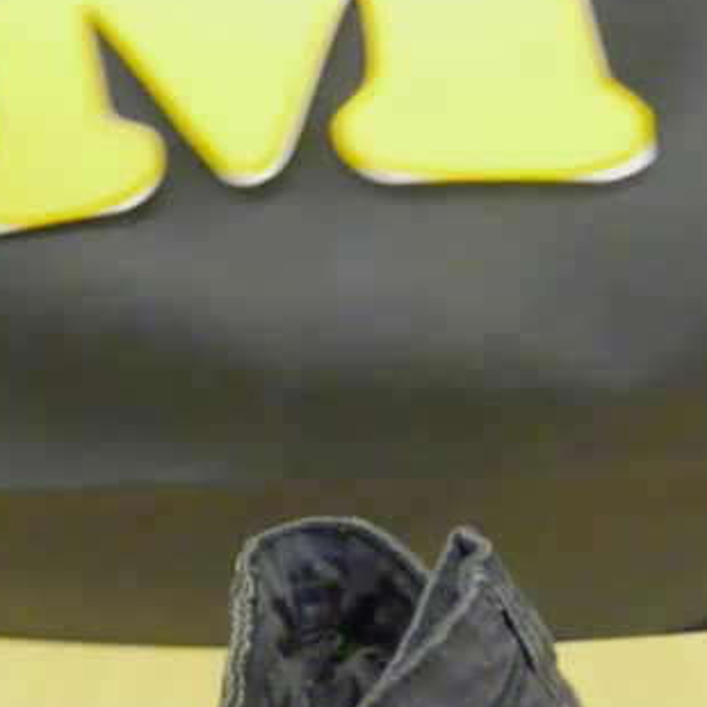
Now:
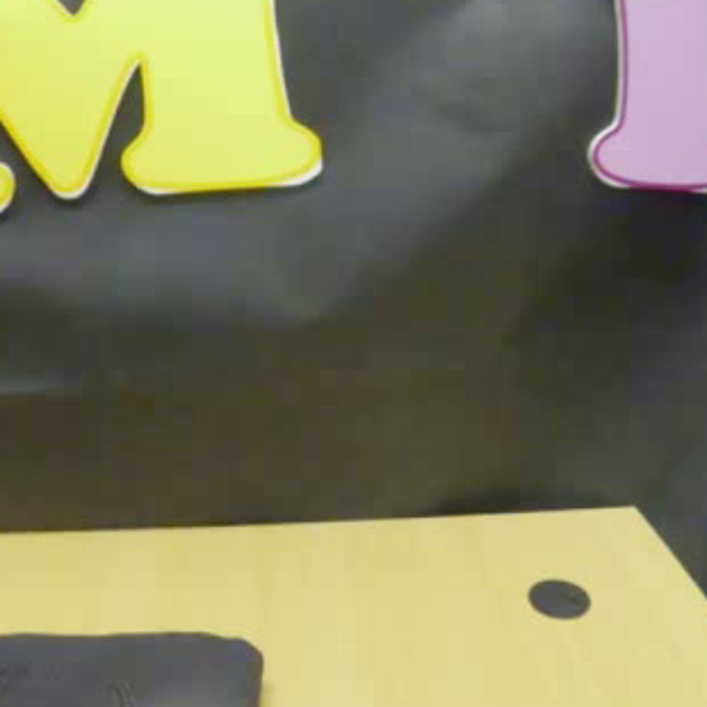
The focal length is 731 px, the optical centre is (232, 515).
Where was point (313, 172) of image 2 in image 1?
[640, 160]
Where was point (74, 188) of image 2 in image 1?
[259, 167]
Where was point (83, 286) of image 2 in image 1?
[267, 324]
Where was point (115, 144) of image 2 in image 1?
[326, 101]
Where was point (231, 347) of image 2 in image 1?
[499, 420]
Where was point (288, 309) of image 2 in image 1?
[587, 366]
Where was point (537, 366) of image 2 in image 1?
out of view
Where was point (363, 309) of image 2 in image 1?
[686, 369]
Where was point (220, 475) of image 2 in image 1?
hidden
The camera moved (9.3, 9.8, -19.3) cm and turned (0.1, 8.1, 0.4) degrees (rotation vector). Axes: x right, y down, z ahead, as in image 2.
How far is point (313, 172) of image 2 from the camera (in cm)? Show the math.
Match in image 1: (640, 160)
Lens distortion: too large to triangulate
Depth by eye ≈ 50.7 cm
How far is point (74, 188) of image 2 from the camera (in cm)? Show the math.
Match in image 1: (259, 167)
Lens distortion: too large to triangulate
Depth by eye ≈ 52.4 cm
